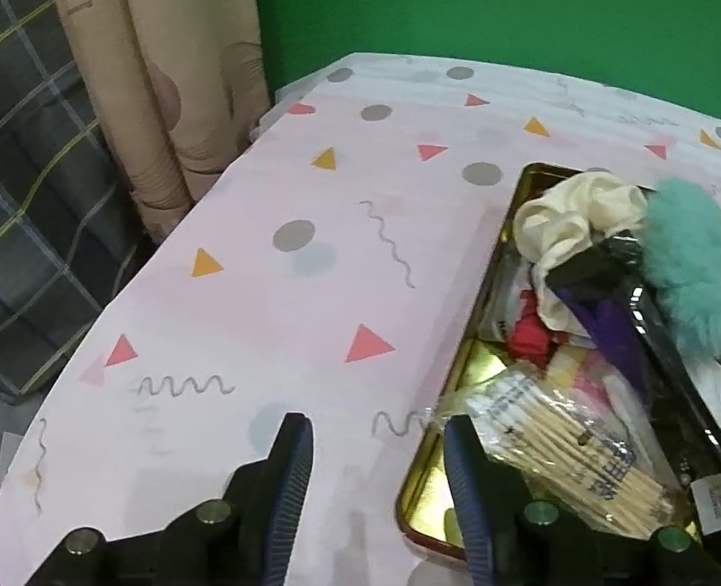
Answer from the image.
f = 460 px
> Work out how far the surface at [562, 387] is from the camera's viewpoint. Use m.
0.186 meters
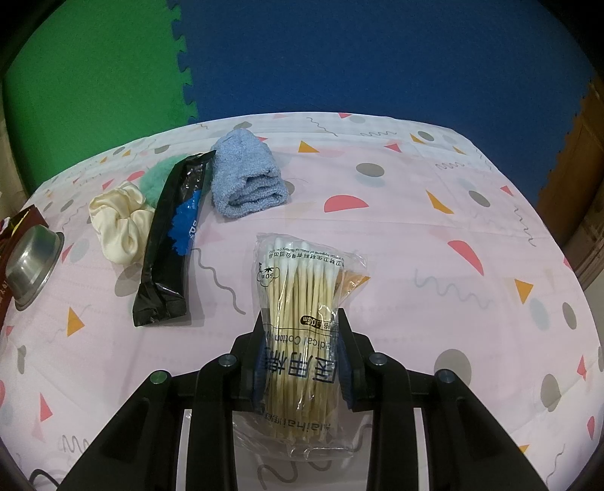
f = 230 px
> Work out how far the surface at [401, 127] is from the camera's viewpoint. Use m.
0.332 meters
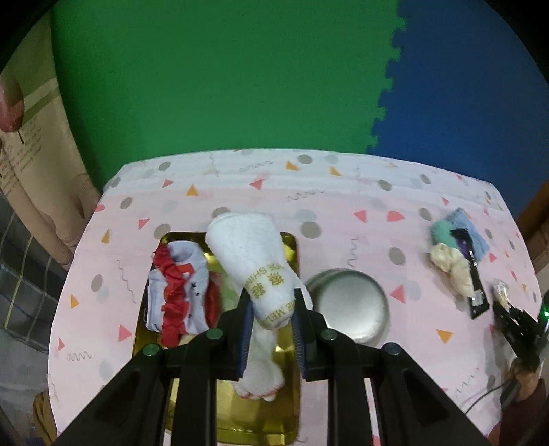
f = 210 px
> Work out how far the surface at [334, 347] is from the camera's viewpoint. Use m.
0.071 meters
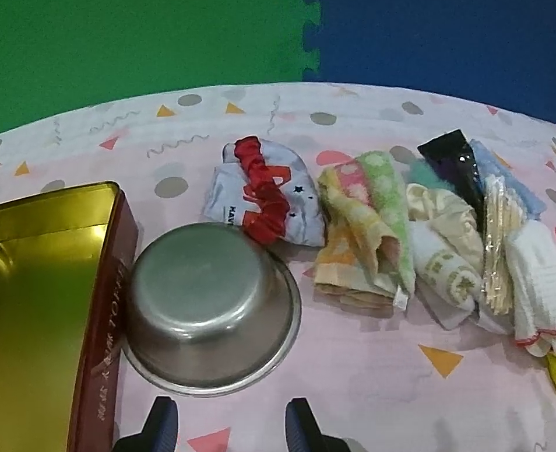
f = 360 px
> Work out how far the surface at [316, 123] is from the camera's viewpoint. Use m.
0.405 meters
